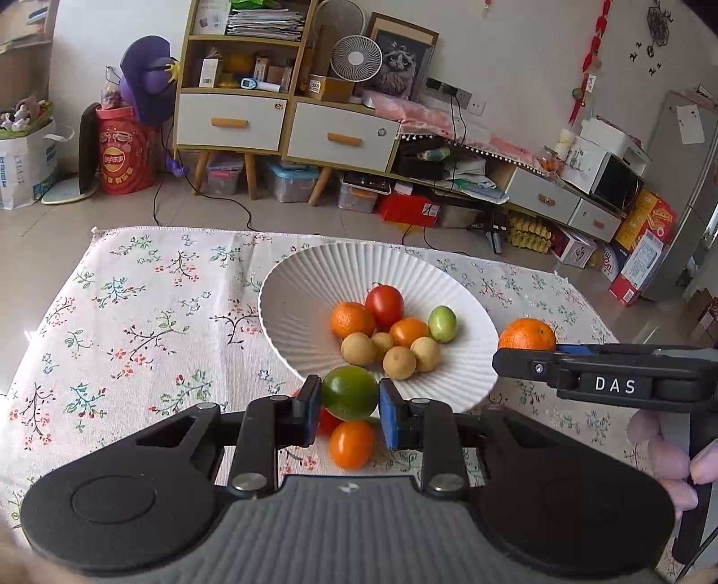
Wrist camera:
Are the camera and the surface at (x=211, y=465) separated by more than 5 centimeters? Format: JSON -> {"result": true}
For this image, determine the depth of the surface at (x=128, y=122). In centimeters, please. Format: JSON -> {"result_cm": 84.0}
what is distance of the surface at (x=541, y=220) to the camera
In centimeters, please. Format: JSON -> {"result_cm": 144.9}
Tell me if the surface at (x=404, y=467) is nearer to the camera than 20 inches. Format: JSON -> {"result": true}
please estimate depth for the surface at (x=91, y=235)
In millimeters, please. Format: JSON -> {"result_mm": 806}
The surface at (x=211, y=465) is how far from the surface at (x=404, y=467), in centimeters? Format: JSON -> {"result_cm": 17.7}
